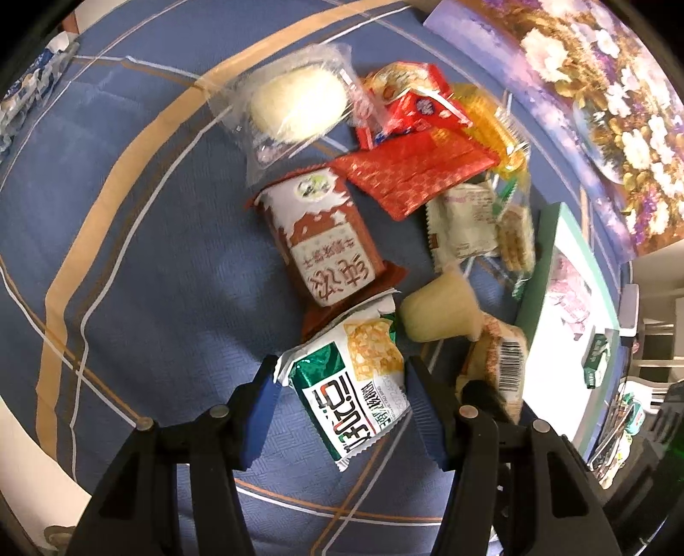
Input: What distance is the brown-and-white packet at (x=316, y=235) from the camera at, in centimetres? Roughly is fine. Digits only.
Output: 11
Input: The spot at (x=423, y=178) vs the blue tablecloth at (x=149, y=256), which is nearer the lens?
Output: blue tablecloth at (x=149, y=256)
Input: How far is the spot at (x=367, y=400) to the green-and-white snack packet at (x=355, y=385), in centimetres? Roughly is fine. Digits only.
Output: 1
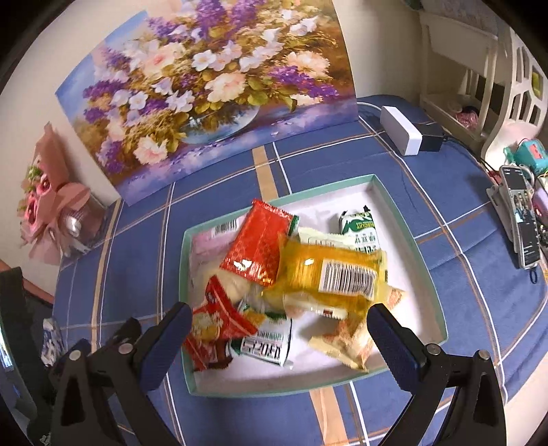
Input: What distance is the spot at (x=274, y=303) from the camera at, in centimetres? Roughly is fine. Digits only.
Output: 21
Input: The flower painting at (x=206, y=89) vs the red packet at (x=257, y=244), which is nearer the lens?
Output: red packet
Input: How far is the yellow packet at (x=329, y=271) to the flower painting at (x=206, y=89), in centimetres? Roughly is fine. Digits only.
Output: 37
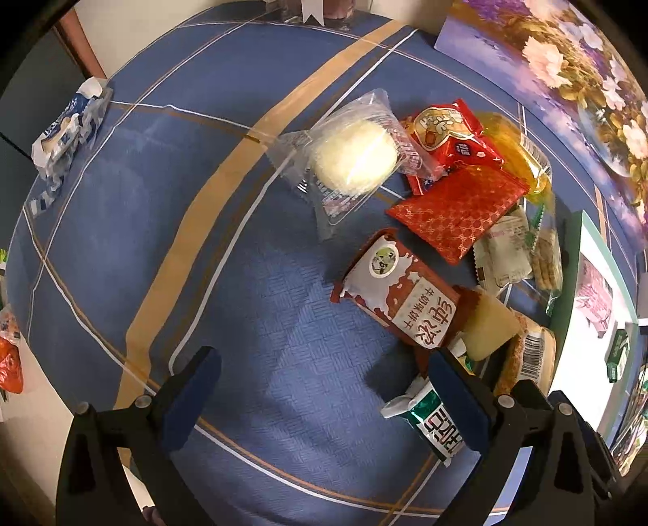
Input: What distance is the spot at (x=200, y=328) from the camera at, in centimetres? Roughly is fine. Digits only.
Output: 14
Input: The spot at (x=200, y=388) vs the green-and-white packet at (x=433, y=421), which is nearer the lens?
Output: spot at (x=200, y=388)
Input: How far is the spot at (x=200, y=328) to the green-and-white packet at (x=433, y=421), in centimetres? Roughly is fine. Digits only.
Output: 15
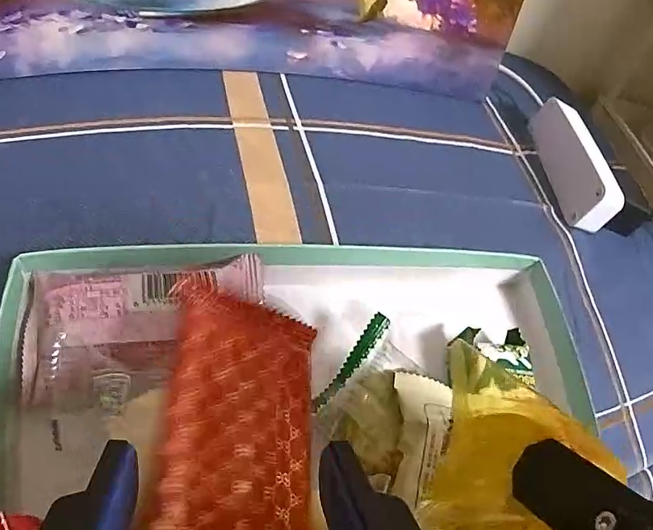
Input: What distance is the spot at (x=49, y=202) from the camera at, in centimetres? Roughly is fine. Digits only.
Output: 24
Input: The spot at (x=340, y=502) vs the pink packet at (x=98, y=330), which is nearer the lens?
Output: spot at (x=340, y=502)
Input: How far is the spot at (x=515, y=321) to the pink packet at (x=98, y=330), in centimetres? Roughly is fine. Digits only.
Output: 24
